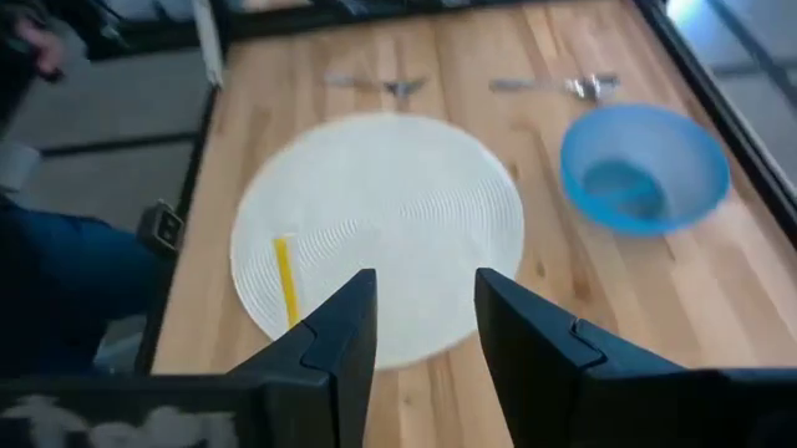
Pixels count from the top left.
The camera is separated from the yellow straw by 509 millimetres.
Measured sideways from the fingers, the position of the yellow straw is 156 millimetres left.
